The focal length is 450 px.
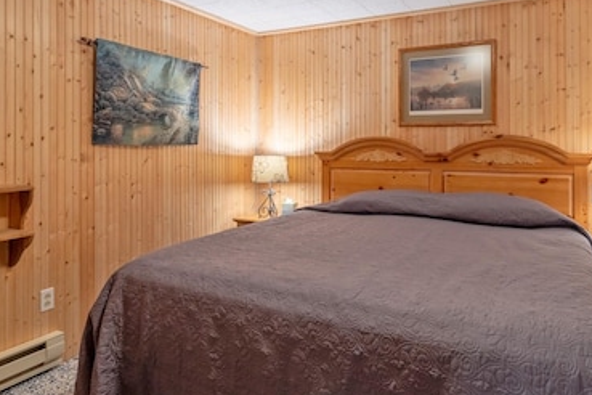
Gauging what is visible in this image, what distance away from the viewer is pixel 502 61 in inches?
123

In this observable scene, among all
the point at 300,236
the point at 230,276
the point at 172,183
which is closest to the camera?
the point at 230,276

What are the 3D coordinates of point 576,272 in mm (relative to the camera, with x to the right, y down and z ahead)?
(1050, 272, 1637)

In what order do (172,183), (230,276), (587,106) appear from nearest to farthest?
(230,276), (587,106), (172,183)

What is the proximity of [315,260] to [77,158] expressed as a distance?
177 cm

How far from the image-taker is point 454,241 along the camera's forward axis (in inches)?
85.9

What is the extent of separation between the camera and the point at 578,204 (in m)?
2.89

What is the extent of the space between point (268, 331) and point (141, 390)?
685 mm

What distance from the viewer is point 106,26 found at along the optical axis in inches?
113

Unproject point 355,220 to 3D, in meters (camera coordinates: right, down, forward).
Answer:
(0.38, 0.13, 2.81)

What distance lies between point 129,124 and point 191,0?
1051 millimetres

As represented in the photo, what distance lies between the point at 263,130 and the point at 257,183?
0.51 m

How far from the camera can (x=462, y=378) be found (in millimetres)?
1174

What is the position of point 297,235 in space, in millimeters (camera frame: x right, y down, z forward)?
(17, 185, 2396)

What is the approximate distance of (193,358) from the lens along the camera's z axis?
66.9 inches

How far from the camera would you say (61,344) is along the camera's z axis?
2762 millimetres

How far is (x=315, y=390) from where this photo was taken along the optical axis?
1433 millimetres

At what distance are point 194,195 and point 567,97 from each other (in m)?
2.90

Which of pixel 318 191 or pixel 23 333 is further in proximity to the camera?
pixel 318 191

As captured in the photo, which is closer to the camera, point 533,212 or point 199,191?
point 533,212

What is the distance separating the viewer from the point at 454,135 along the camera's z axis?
3.36 meters

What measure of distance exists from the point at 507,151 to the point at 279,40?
89.0 inches

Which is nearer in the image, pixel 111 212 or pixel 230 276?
pixel 230 276
